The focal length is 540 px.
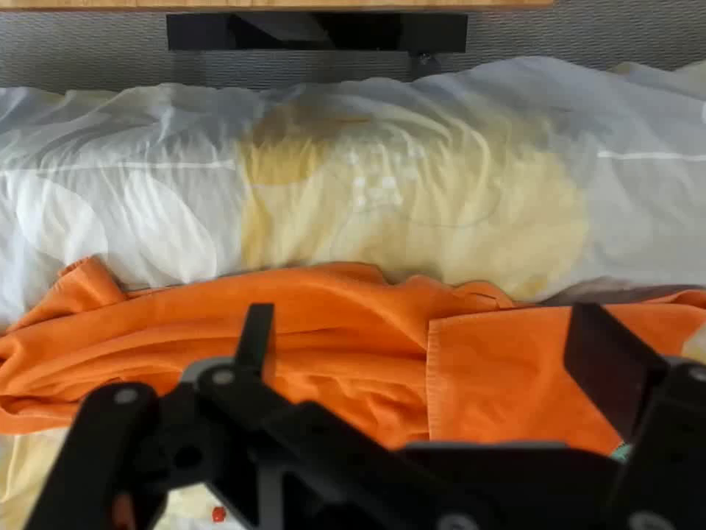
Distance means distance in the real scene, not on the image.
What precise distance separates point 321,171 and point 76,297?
0.354m

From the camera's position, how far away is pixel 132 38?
1243 mm

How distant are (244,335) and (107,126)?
0.689 meters

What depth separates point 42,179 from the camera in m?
0.640

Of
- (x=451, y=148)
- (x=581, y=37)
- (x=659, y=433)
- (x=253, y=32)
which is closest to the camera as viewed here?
(x=659, y=433)

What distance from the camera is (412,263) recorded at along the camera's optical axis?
2.109ft

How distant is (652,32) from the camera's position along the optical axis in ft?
3.892

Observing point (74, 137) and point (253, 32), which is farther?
point (253, 32)

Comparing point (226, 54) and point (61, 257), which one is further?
point (226, 54)

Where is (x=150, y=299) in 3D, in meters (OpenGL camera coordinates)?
(-0.257, -0.043, -0.666)

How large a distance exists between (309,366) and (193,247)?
204mm

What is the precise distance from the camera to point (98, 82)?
1290 mm

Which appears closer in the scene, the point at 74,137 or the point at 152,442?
the point at 152,442

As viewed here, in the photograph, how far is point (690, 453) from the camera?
8.9cm

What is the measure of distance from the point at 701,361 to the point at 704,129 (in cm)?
27.1

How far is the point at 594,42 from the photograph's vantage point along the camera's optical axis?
1.197 meters

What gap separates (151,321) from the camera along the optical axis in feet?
2.189

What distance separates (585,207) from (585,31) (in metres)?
0.759

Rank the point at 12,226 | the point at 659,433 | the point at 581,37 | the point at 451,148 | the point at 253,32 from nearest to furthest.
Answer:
1. the point at 659,433
2. the point at 451,148
3. the point at 12,226
4. the point at 253,32
5. the point at 581,37

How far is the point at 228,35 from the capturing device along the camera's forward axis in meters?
1.117

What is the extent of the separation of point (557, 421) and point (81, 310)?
602 mm

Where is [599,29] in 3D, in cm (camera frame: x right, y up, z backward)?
(52.1, 50.0, -118.9)

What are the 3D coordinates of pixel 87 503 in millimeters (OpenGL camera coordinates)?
(-40, -36, -78)
